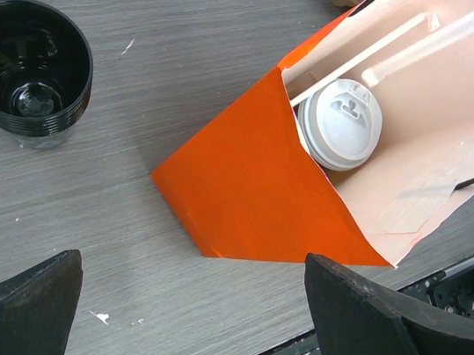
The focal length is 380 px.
The side-to-side move that centers the gripper on the black lidless cup at [24, 56] is 14 centimeters left.
The approach depth from the fingertips to the orange paper bag at [466, 76] is about 19 centimeters.
Lining my fingers up with the orange paper bag at [466, 76] takes a sideways move of 21 centimeters right.
